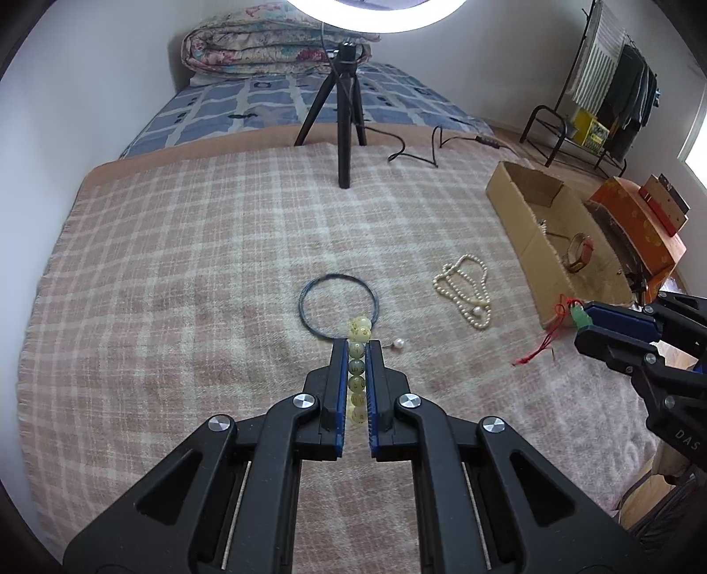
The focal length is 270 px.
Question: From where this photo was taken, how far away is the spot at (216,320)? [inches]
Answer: About 8.6 inches

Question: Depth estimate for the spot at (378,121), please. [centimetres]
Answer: About 55.2 centimetres

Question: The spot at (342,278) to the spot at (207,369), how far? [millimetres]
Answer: About 150 millimetres

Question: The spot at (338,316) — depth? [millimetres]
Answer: About 238 millimetres

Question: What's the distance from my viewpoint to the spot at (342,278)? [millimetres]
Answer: About 262 millimetres

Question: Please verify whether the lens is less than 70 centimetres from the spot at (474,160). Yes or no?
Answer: Yes

